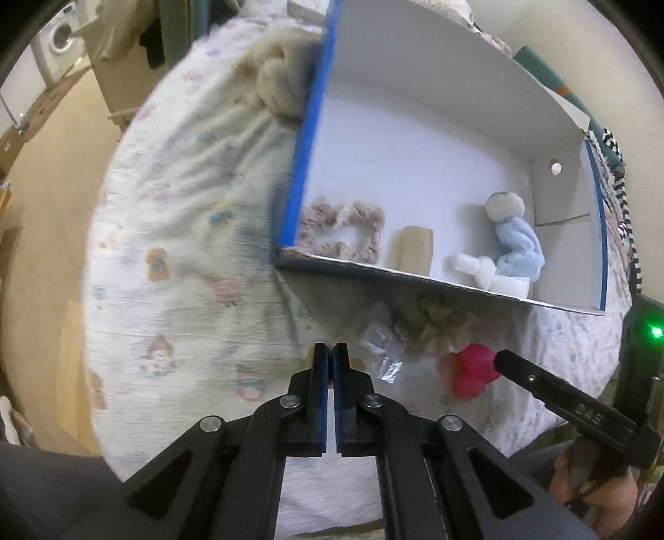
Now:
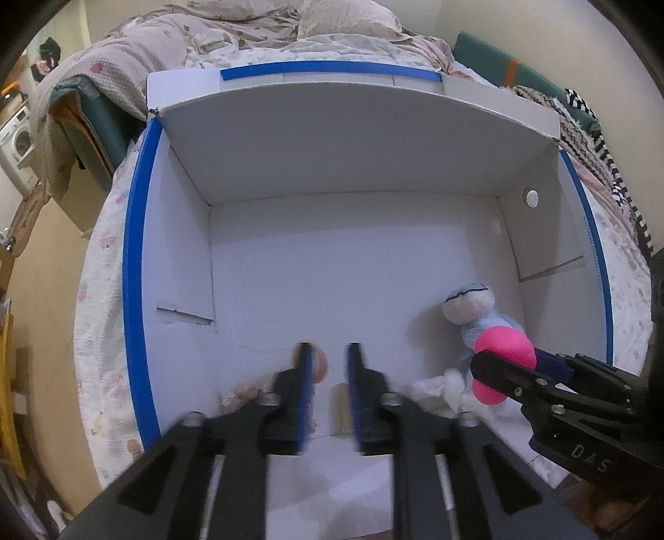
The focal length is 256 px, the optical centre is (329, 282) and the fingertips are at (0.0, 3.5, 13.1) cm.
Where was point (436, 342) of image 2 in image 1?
[476, 231]
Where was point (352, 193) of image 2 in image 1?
[431, 110]
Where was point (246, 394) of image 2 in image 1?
[324, 209]
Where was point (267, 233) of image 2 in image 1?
[365, 106]
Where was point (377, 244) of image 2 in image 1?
[444, 147]
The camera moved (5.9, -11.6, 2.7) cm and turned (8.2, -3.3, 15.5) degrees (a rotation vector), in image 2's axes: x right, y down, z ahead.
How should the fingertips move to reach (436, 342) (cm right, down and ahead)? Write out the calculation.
Same point in image 1: (476, 231)
Lens distortion: too large to triangulate
Estimated depth ≈ 21.2 cm
Right of the camera ≈ 9.7 cm
Down from the camera ≈ 5.3 cm
Offset = (right, down, depth) − fingertips = (9.7, 5.3, 21.2) − (0.0, 3.5, 13.1) = (9.7, 1.8, 8.1) cm
Between the fingers? no
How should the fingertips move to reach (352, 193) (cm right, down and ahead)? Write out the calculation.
Same point in image 1: (431, 110)
Lens distortion: too large to triangulate
Estimated depth ≈ 23.3 cm
Right of the camera ≈ 2.3 cm
Down from the camera ≈ -8.5 cm
Offset = (right, down, depth) − fingertips = (2.3, -8.5, 23.3) − (0.0, 3.5, 13.1) = (2.3, -12.0, 10.2) cm
Between the fingers? no
